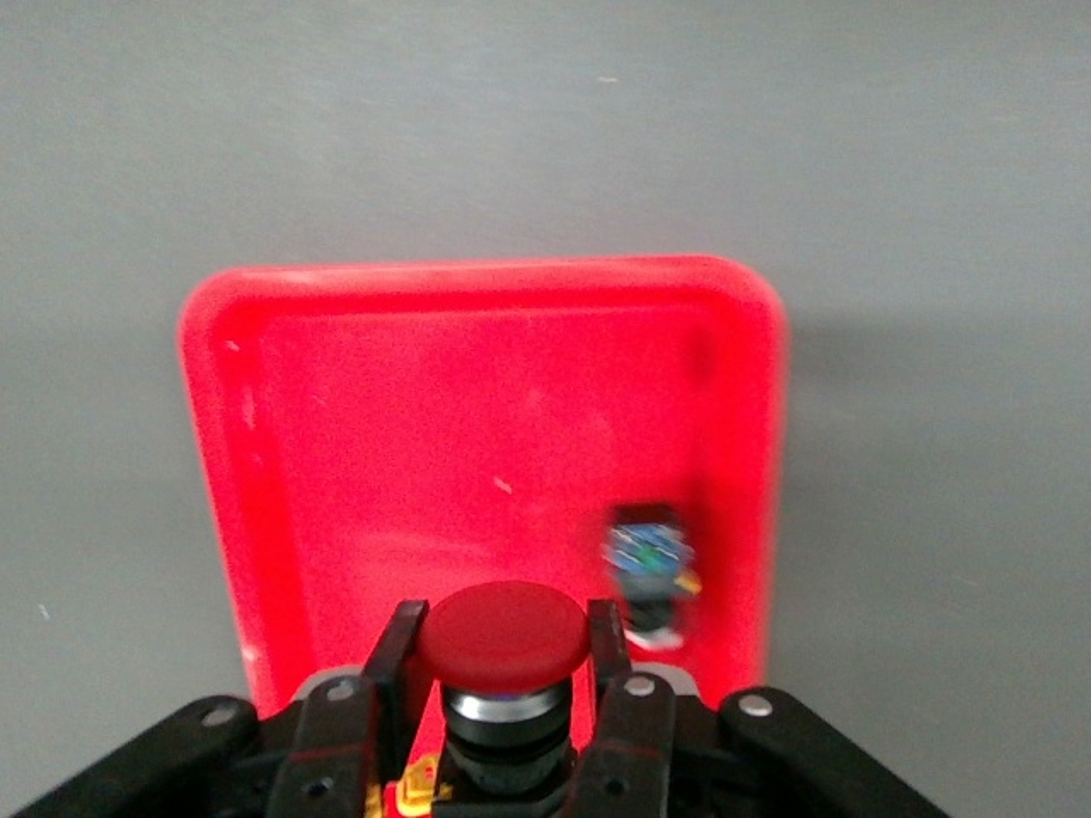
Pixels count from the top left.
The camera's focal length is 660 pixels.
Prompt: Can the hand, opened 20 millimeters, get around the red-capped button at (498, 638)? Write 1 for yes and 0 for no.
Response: 0

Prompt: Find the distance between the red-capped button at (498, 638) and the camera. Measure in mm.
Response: Looks like 139 millimeters.

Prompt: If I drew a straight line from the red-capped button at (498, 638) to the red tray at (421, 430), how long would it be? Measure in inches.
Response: About 7.9 inches, straight-line.

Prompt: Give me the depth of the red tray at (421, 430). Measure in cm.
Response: 32.8 centimeters, roughly.

